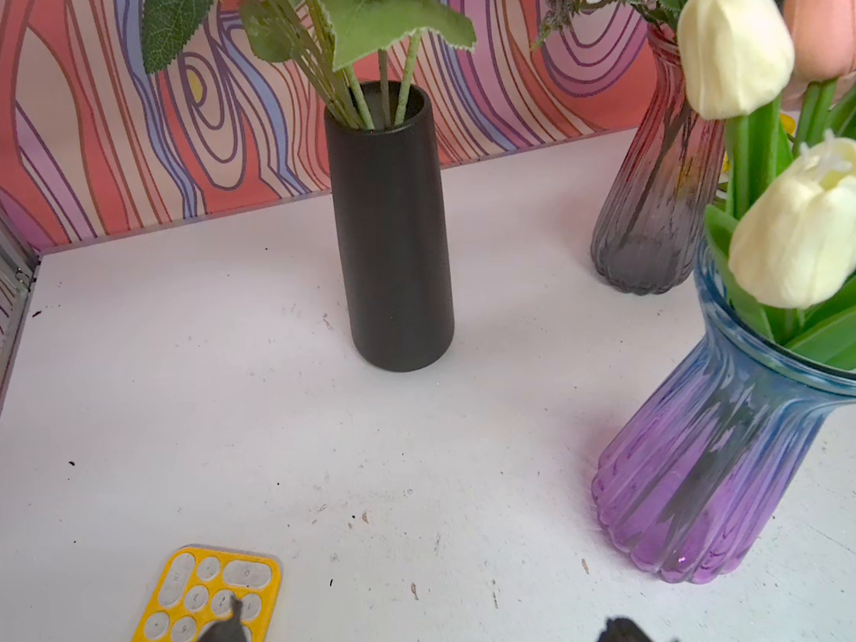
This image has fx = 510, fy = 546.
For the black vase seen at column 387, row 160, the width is 8 centimeters.
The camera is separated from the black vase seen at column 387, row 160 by 32 centimeters.
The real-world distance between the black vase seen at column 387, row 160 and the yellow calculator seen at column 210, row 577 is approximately 29 centimeters.
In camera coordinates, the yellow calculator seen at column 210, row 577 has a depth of 36 centimeters.
